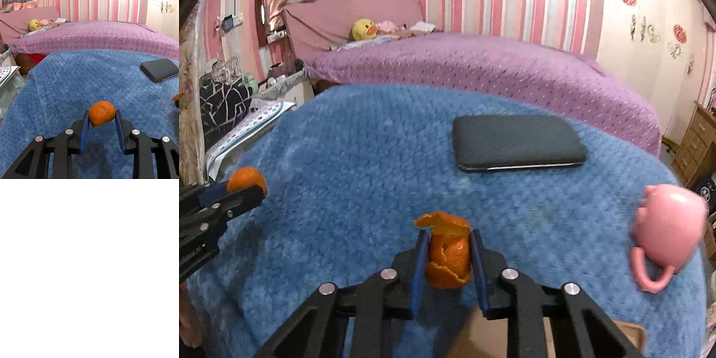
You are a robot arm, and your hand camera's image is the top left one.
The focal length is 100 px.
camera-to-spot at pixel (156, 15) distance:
137 cm
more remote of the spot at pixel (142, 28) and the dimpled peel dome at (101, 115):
the spot at pixel (142, 28)
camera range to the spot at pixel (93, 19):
224 cm
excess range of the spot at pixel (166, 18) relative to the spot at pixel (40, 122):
116 cm
